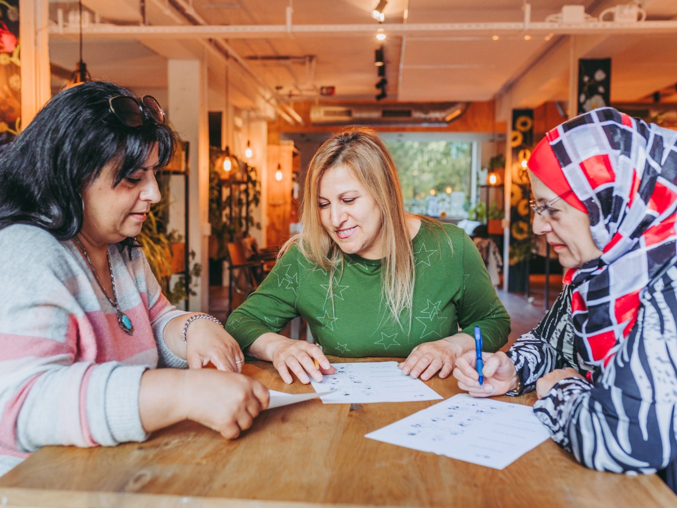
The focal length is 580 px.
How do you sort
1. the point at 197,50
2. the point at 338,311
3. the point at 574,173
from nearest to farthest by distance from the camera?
the point at 574,173 < the point at 338,311 < the point at 197,50

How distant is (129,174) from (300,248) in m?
0.89

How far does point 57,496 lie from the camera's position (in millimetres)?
895

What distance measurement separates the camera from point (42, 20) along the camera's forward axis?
381cm

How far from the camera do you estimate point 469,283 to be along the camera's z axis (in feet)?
6.85

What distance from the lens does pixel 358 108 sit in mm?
12762

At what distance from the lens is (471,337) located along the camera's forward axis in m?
1.84

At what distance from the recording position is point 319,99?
517 inches

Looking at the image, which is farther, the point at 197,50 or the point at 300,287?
the point at 197,50

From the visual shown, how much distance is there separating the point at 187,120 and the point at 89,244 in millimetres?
6553

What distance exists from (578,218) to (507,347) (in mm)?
1483

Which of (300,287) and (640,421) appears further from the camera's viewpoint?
(300,287)

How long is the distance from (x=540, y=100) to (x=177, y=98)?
18.8 feet

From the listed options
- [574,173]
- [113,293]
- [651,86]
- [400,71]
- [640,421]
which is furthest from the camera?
[651,86]

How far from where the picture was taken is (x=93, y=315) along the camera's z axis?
1.26 m

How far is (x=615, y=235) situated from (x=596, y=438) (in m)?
0.40

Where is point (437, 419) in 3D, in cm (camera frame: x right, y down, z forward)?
(21, 35, 124)

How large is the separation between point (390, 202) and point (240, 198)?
8814mm

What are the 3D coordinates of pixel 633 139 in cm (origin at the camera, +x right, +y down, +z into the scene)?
(57, -22, 114)

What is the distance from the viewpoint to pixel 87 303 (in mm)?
1244

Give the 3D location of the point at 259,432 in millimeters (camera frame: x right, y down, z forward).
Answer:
(-156, 351, 1147)

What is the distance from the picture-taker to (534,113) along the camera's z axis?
40.3ft
